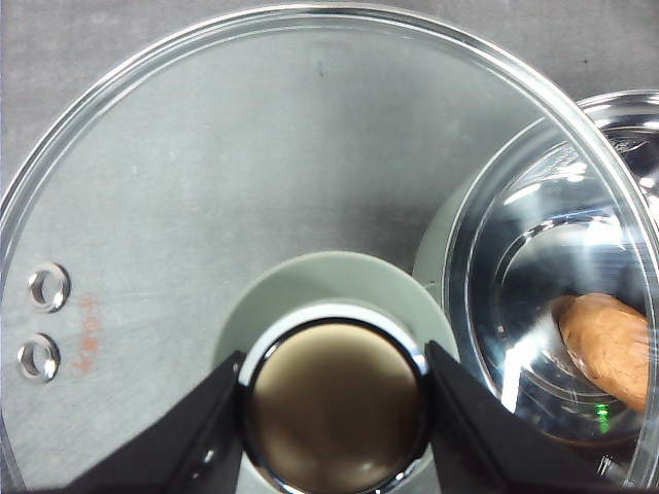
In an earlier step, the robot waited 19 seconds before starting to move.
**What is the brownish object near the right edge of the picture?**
It looks like a potato.

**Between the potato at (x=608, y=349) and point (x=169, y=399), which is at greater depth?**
Of the potato at (x=608, y=349) and point (x=169, y=399), the one sitting further away is point (x=169, y=399).

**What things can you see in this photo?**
A clear lid with a knob, a shiny metal bowl, a potato and black gripper fingers

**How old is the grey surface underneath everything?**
Can't tell from the photo

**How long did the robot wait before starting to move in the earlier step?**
19 seconds

